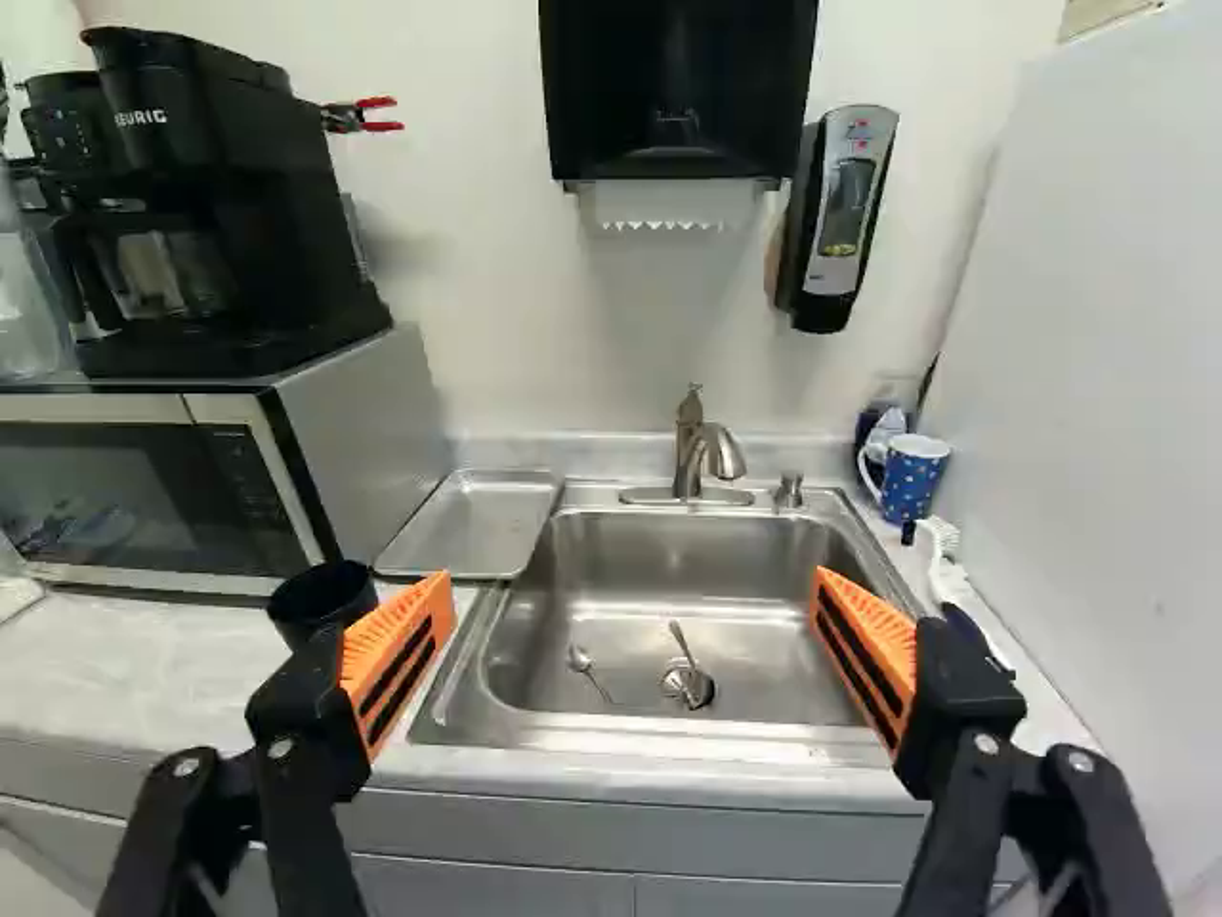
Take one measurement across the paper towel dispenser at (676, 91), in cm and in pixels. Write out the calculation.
True size ≈ 29.0 cm
Edge pixels: (545, 91), (806, 91)
Apparent size = 806 − 545 = 261 px
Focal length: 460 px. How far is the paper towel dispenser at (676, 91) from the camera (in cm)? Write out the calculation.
Distance from the camera = focal length × true size / apparent size = 460 × 29.0 / 261 = 51.1 cm
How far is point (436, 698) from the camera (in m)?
0.52
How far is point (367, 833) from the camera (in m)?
0.52
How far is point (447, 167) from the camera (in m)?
0.73
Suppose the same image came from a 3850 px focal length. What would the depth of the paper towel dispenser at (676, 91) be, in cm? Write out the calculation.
Distance from the camera = focal length × true size / apparent size = 3850 × 29.0 / 261 = 427.8 cm
